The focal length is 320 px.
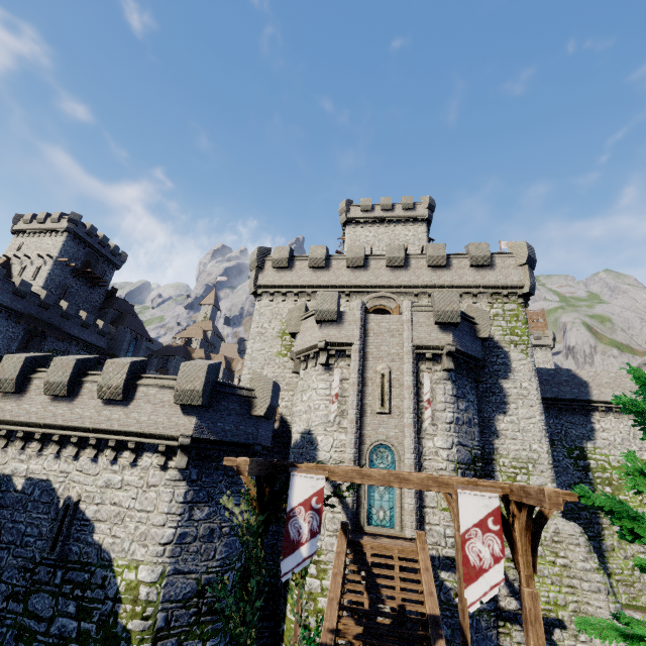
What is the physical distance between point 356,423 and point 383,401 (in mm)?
1932

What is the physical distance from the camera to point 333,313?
19.3m

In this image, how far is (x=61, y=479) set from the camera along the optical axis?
1454 cm

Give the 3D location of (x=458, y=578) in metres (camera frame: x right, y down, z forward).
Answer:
(4.87, 9.18, 11.59)

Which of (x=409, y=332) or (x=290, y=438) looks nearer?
(x=409, y=332)

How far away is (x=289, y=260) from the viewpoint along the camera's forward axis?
85.3ft

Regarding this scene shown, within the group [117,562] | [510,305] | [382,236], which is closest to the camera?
[117,562]

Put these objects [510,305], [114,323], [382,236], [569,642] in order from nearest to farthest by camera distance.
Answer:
[569,642], [510,305], [382,236], [114,323]

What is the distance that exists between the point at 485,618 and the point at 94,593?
16.5m

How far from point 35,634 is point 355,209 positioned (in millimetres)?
41791

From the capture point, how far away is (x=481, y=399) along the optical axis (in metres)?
20.2

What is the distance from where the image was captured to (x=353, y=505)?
15.5 metres

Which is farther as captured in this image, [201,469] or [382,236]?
[382,236]

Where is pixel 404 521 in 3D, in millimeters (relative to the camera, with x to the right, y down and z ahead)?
(3858, 9417, 15336)

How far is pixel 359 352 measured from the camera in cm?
1852

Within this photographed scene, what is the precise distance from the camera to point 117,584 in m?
12.5

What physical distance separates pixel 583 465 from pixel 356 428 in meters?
20.7

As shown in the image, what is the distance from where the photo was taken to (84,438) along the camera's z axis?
15172 millimetres

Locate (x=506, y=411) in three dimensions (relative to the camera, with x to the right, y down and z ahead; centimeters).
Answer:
(1118, 539, 1972)

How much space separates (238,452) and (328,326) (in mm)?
8452

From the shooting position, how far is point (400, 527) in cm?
1517

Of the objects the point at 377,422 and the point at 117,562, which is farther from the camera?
the point at 377,422

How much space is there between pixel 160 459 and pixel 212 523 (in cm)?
356
